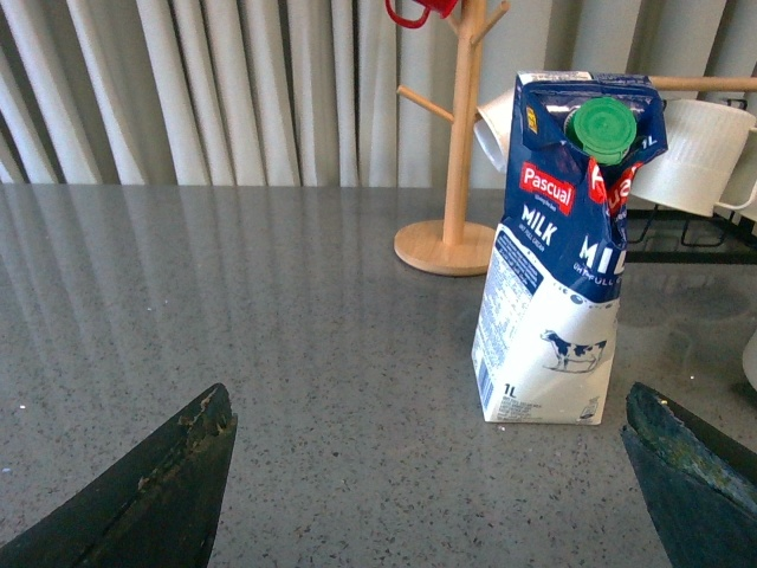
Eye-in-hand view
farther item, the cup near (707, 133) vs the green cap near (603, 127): the cup
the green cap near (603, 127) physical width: 3.0 cm
